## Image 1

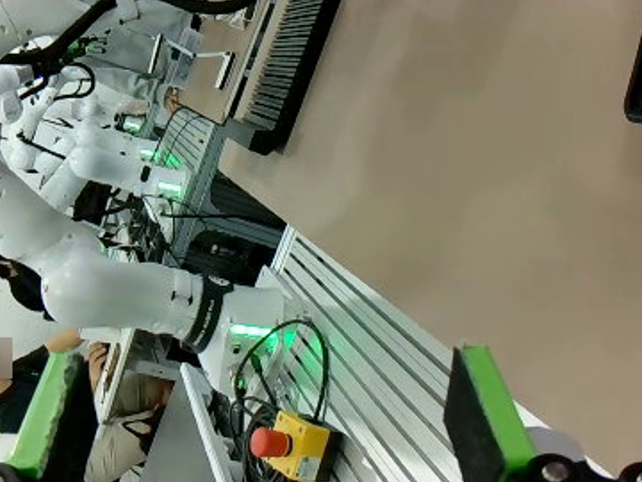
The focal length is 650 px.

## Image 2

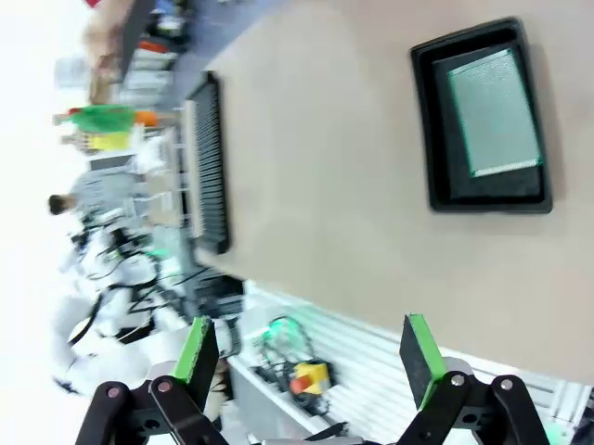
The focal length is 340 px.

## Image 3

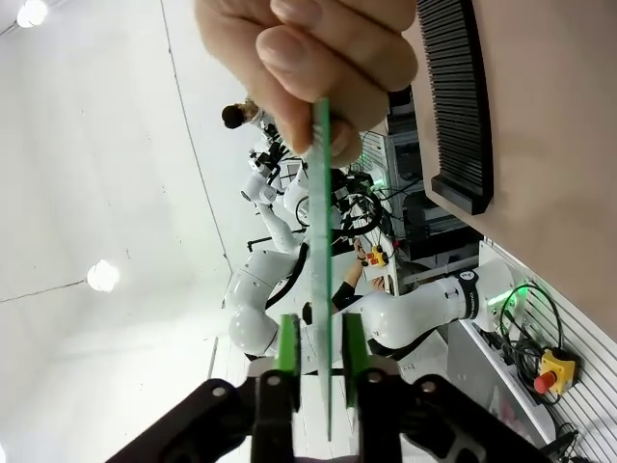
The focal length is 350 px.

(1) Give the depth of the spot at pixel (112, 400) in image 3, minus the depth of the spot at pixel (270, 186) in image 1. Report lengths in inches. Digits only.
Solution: 92.0
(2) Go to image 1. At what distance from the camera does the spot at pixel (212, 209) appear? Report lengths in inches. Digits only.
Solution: 81.9
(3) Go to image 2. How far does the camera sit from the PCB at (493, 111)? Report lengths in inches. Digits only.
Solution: 10.9
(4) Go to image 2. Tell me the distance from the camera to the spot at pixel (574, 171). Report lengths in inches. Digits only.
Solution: 9.0
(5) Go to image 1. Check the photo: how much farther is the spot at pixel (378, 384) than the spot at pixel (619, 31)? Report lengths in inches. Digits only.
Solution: 16.2
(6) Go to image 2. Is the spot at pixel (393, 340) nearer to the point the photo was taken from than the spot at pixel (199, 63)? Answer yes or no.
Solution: Yes
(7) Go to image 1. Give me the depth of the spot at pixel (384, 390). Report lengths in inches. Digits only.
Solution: 30.2
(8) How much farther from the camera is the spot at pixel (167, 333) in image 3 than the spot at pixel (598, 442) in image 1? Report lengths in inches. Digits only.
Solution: 158.1
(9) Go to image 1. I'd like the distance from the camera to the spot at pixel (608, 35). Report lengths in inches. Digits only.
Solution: 14.9
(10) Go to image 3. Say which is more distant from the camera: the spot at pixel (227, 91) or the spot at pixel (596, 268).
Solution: spot at pixel (227, 91)
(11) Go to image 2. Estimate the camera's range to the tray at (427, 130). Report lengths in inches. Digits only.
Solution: 13.0
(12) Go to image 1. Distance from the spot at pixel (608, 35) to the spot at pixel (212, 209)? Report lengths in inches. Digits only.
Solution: 70.4
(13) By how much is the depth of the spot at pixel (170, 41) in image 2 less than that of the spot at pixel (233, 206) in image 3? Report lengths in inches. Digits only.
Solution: 64.8
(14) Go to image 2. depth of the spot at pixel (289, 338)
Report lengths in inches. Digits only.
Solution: 37.9
